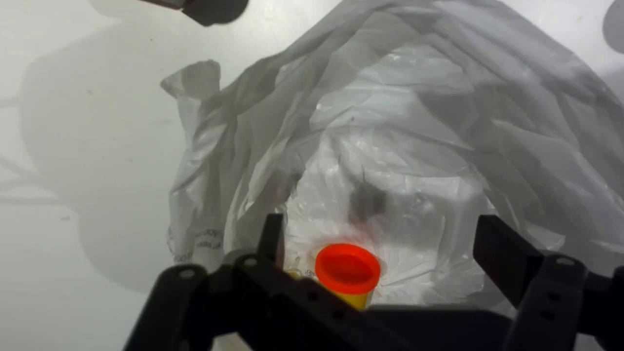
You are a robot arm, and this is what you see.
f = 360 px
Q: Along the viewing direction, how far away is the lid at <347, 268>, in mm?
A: Approx. 282 mm.
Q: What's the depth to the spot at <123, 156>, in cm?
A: Approx. 31.0 cm.
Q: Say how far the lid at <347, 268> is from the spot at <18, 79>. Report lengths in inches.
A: Approx. 12.5 in.
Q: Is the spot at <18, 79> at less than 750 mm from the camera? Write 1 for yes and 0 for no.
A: 1
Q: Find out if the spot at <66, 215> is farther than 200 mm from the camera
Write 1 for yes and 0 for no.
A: 1
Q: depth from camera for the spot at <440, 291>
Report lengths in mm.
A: Approx. 301 mm.
